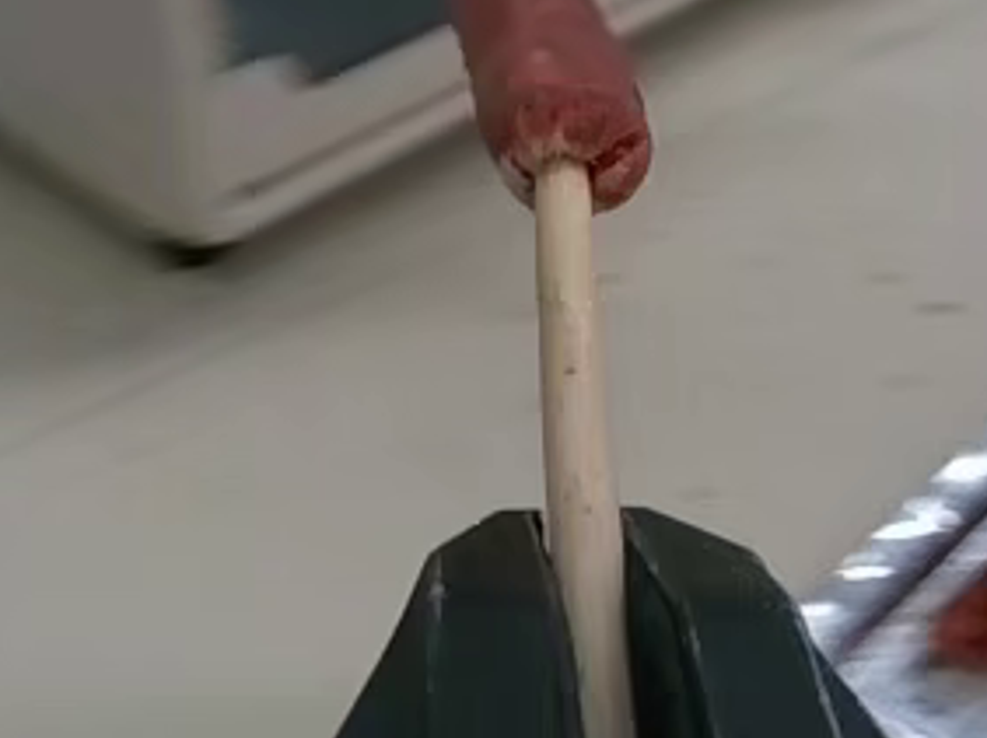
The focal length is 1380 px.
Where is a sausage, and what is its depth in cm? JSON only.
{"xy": [544, 64], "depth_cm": 12.6}
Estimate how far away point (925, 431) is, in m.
0.304
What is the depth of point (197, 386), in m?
0.338
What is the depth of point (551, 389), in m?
0.101
